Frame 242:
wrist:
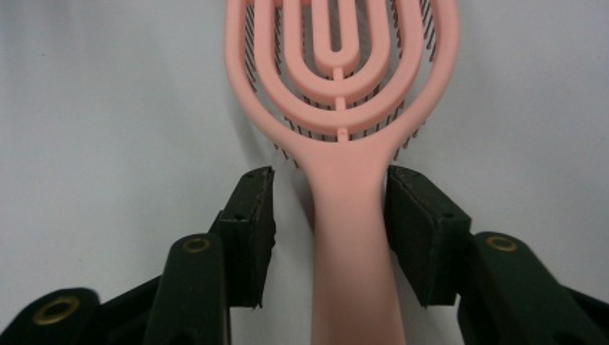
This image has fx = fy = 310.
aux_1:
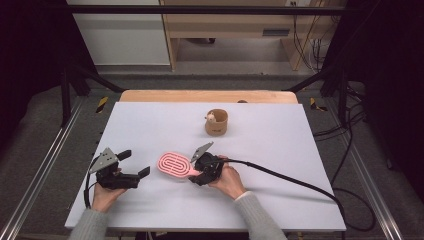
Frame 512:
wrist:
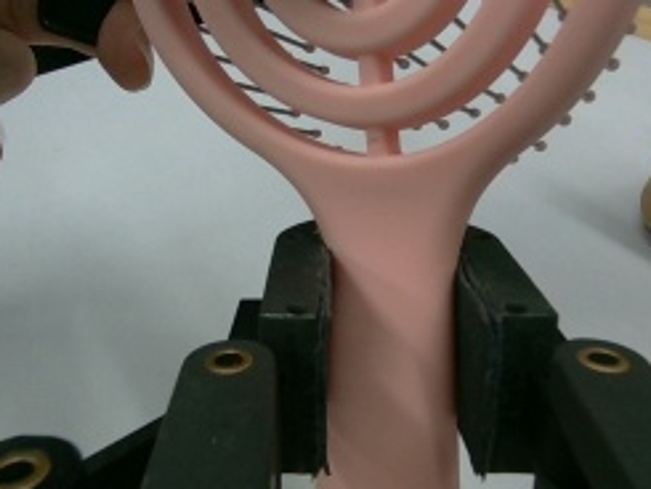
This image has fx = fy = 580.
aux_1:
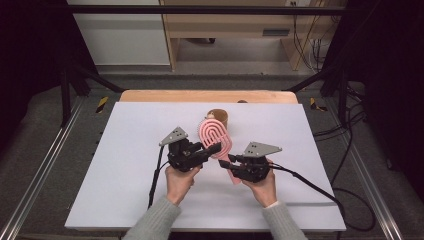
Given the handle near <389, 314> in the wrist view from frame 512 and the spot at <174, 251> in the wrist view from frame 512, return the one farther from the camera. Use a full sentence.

Seen from the camera, of the handle near <389, 314> in the wrist view from frame 512 and the spot at <174, 251> in the wrist view from frame 512 the further one is the spot at <174, 251> in the wrist view from frame 512.

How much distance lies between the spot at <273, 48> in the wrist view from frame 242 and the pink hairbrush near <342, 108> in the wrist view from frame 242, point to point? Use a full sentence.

The direct distance between the spot at <273, 48> in the wrist view from frame 242 and the pink hairbrush near <342, 108> in the wrist view from frame 242 works out to 3.2 cm.

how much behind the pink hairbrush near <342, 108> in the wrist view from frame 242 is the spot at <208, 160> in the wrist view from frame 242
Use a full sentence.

Seen from the camera, the spot at <208, 160> in the wrist view from frame 242 lies further off than the pink hairbrush near <342, 108> in the wrist view from frame 242 by about 2.7 cm.

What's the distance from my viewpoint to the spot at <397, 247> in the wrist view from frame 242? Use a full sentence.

The range from the camera to the spot at <397, 247> in the wrist view from frame 242 is 8.4 cm.

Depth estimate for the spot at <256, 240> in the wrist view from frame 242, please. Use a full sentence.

The spot at <256, 240> in the wrist view from frame 242 is at a depth of 7.2 cm.

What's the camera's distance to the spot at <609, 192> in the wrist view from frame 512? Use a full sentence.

The spot at <609, 192> in the wrist view from frame 512 sits 28.6 cm from the camera.

